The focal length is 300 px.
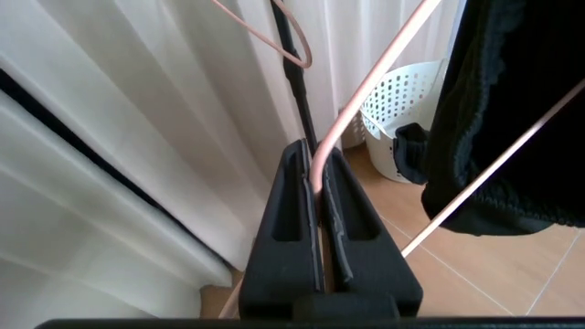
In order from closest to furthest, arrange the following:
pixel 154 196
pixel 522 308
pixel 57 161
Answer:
pixel 57 161, pixel 154 196, pixel 522 308

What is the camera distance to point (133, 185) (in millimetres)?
640

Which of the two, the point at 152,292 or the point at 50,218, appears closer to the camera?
the point at 50,218

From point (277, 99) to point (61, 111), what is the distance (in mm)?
483

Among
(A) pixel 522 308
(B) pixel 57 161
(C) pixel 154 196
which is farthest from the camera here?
(A) pixel 522 308

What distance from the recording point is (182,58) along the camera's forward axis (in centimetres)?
58.2

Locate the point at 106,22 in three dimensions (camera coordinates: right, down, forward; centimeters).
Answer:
(-28.1, -22.0, 45.4)

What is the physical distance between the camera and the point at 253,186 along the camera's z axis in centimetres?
93.5

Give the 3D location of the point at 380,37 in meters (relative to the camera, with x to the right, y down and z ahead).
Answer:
(0.294, -0.415, 0.964)

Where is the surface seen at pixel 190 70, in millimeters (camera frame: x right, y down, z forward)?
(-204, -194, 610)

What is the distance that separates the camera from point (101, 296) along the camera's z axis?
770 millimetres

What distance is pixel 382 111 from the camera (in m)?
1.274

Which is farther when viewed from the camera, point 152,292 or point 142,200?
point 152,292

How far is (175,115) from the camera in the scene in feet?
2.070

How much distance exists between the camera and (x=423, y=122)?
4.260ft

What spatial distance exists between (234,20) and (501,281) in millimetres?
1084

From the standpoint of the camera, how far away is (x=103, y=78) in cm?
50.6

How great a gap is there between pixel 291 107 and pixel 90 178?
51.7 cm

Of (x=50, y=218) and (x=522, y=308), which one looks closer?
(x=50, y=218)

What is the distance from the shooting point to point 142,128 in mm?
602

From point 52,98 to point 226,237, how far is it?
0.657 m

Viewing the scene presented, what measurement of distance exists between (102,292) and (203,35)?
2.255ft

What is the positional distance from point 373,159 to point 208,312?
0.876 meters
